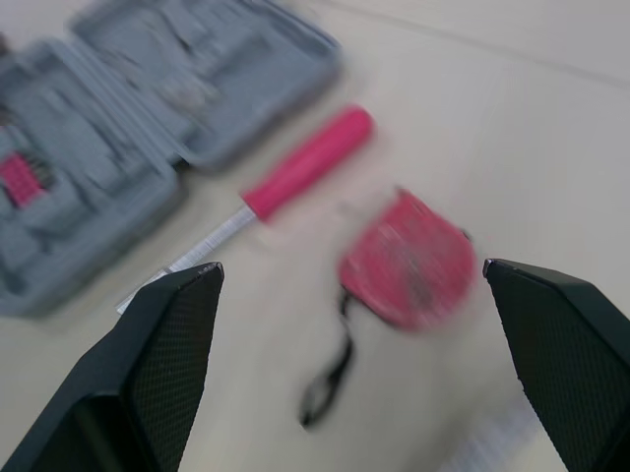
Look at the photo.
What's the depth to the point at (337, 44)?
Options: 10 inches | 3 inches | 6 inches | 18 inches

10 inches

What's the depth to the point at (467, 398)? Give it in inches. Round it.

6 inches

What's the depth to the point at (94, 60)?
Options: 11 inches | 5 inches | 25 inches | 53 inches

11 inches

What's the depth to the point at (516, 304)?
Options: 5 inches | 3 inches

3 inches

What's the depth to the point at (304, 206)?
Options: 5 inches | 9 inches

9 inches

